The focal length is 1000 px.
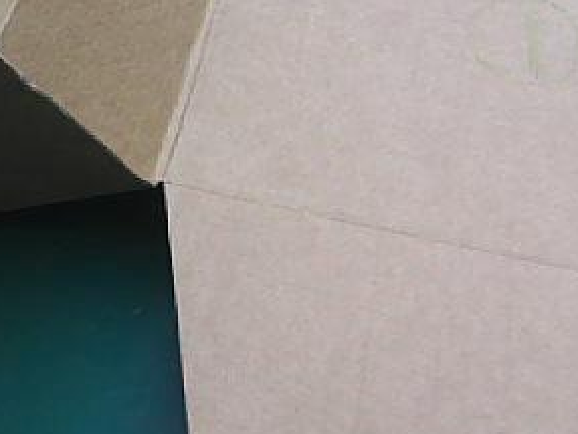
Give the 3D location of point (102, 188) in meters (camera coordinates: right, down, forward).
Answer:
(-0.058, -0.009, 0.317)

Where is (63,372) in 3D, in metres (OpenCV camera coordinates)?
(-0.068, 0.048, 0.306)

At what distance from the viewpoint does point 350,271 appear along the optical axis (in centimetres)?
30.7

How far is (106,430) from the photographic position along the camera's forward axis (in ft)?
0.958

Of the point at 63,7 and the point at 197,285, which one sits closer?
the point at 197,285

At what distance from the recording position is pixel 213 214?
0.314m

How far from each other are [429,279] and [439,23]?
0.128m

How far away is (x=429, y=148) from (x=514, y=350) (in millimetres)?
84

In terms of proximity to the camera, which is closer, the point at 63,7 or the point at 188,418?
the point at 188,418

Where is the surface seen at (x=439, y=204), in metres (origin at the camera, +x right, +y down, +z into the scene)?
(0.050, -0.004, 0.329)

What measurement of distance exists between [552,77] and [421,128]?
0.201 ft

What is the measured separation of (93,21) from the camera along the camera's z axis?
0.397 m

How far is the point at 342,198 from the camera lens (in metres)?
0.326

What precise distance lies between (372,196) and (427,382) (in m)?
0.071

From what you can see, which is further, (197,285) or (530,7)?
(530,7)

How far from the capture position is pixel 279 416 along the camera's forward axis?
0.890ft

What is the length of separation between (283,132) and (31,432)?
0.128 meters

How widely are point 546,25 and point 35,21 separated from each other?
203 millimetres

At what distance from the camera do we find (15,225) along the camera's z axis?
34.7 centimetres

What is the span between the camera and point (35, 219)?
0.348 meters

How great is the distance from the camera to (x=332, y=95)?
358 millimetres
